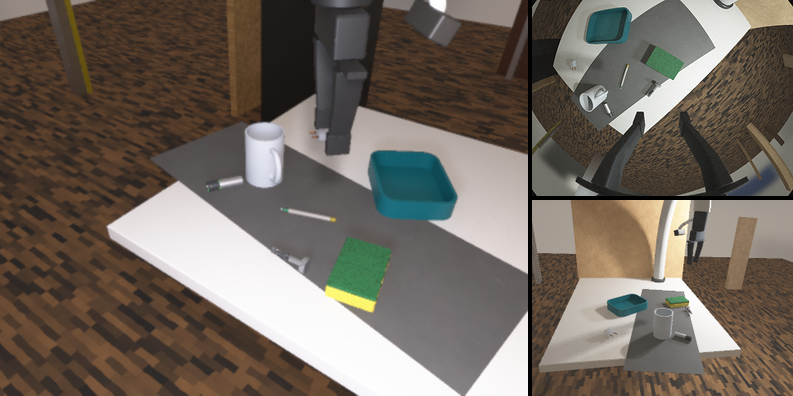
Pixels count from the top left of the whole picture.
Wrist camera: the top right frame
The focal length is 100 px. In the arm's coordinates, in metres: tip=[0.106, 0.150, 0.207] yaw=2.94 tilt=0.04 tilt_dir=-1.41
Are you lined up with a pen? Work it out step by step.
Pen: pixel (624, 75)
Where the gripper would land: (662, 80)
Offset right in the image: about -0.135 m
Offset up in the image: about 0.021 m
Image right, in the arm's axes = (cos(yaw), sin(yaw)) = (cos(2.94), sin(2.94)) = (-0.980, 0.200)
Image up, in the arm's axes = (-sin(yaw), cos(yaw)) = (-0.200, -0.980)
Move = offset right * image right + offset up * image up = -0.135 * (-0.980, 0.200) + 0.021 * (-0.200, -0.980) = (0.128, -0.048) m
Target = tip + move = (0.106, 0.150) + (0.128, -0.048) = (0.234, 0.102) m
Distance to move = sqrt(0.128^2 + (-0.048)^2) = 0.137 m
Lined up (within 0.02 m)? 0.137 >= 0.02, so no
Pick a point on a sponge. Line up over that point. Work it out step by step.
Sponge: pixel (664, 63)
Where the gripper would land: (662, 80)
Offset right in the image: about 0.005 m
Offset up in the image: about 0.061 m
Image right, in the arm's axes = (cos(yaw), sin(yaw)) = (cos(2.94), sin(2.94)) = (-0.980, 0.200)
Image up, in the arm's axes = (-sin(yaw), cos(yaw)) = (-0.200, -0.980)
Move = offset right * image right + offset up * image up = 0.005 * (-0.980, 0.200) + 0.061 * (-0.200, -0.980) = (-0.017, -0.059) m
Target = tip + move = (0.106, 0.150) + (-0.017, -0.059) = (0.089, 0.091) m
Distance to move = sqrt((-0.017)^2 + (-0.059)^2) = 0.061 m
Lined up before moving (within 0.02 m)? 0.061 >= 0.02, so no
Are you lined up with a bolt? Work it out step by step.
Bolt: pixel (656, 85)
Where the gripper would land: (662, 80)
Offset right in the image: about -0.020 m
Offset up in the image: about -0.012 m
Image right, in the arm's axes = (cos(yaw), sin(yaw)) = (cos(2.94), sin(2.94)) = (-0.980, 0.200)
Image up, in the arm's axes = (-sin(yaw), cos(yaw)) = (-0.200, -0.980)
Move = offset right * image right + offset up * image up = -0.020 * (-0.980, 0.200) + (-0.012) * (-0.200, -0.980) = (0.022, 0.008) m
Target = tip + move = (0.106, 0.150) + (0.022, 0.008) = (0.128, 0.158) m
Distance to move = sqrt(0.022^2 + 0.008^2) = 0.023 m
Lined up (within 0.02 m)? 0.023 >= 0.02, so no
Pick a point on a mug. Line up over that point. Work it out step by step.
Mug: pixel (592, 95)
Where the gripper would land: (662, 80)
Offset right in the image: about -0.233 m
Offset up in the image: about -0.024 m
Image right, in the arm's axes = (cos(yaw), sin(yaw)) = (cos(2.94), sin(2.94)) = (-0.980, 0.200)
Image up, in the arm's axes = (-sin(yaw), cos(yaw)) = (-0.200, -0.980)
Move = offset right * image right + offset up * image up = -0.233 * (-0.980, 0.200) + (-0.024) * (-0.200, -0.980) = (0.233, -0.023) m
Target = tip + move = (0.106, 0.150) + (0.233, -0.023) = (0.339, 0.127) m
Distance to move = sqrt(0.233^2 + (-0.023)^2) = 0.234 m
Lined up before moving (within 0.02 m)? 0.234 >= 0.02, so no
